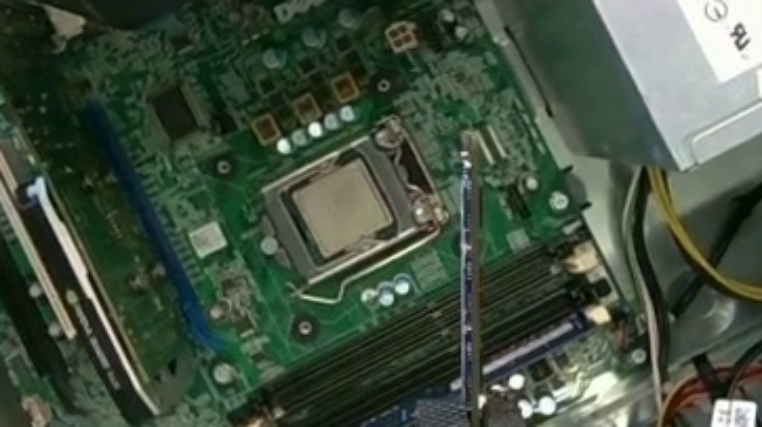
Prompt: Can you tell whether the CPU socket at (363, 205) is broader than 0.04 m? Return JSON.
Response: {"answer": true}

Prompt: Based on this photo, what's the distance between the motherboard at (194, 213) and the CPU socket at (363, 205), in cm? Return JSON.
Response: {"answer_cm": 7.1}

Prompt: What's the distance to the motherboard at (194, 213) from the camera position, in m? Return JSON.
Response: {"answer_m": 0.348}

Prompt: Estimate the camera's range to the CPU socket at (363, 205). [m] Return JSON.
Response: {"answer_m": 0.344}

